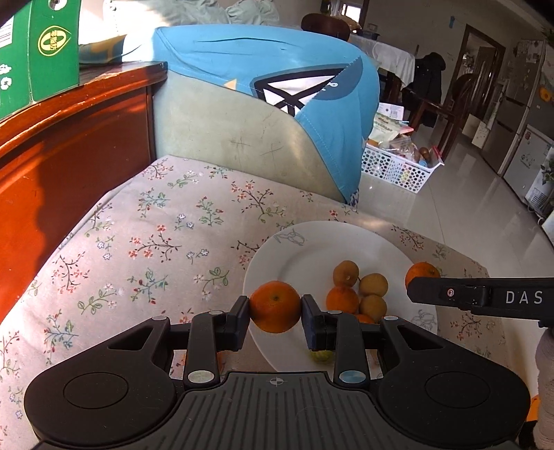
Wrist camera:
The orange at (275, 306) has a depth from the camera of 14.4 cm.
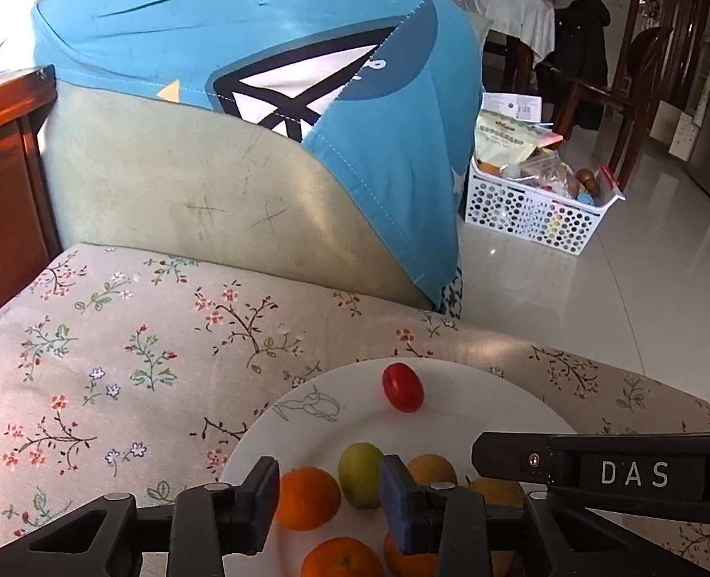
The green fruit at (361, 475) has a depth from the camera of 19.1 cm.
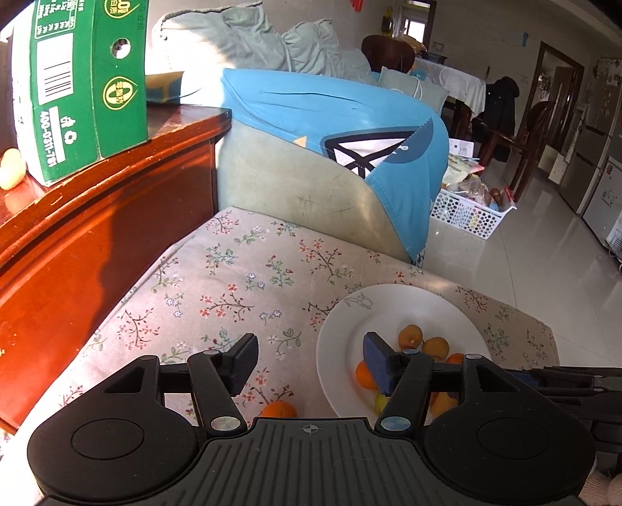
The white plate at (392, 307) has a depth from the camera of 33.5 cm.
